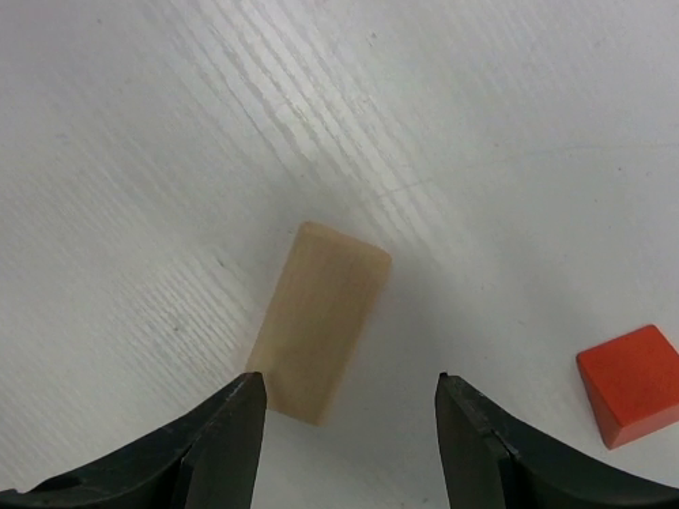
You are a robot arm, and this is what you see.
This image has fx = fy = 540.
Query: Counting objects from the left edge of the photo, would the red cube at <638, 384> be counted before the pale tan oblong block at <319, 320>?
Result: No.
Query: Which vertical line of a 3x3 composition grid lies farther from the red cube at <638, 384>: left or right?
Result: Left.
